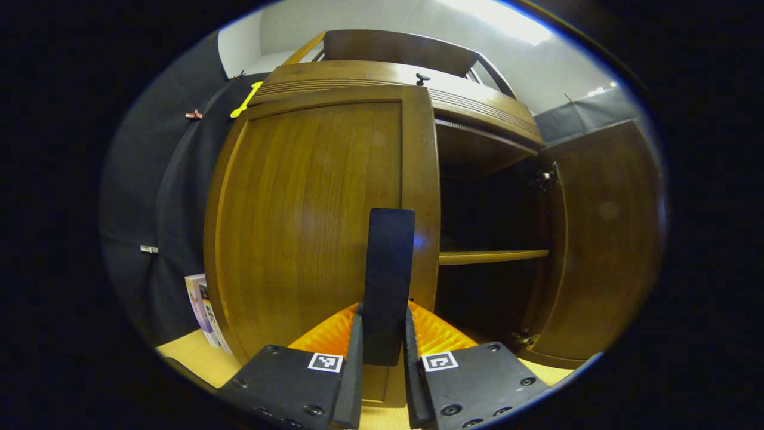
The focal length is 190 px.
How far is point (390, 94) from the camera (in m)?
0.166
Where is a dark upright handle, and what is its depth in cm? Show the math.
Location: (389, 263)
Edge pixels: (364, 285), (409, 289)
Apparent size = sqrt((409 - 364)^2 + (289 - 285)^2) = 45 px
True size ≈ 2.8 cm
Depth = focal length * true size / apparent size = 190 * 2.8 / 45 = 11.8 cm
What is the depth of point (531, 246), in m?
0.293
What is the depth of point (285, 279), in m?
0.154
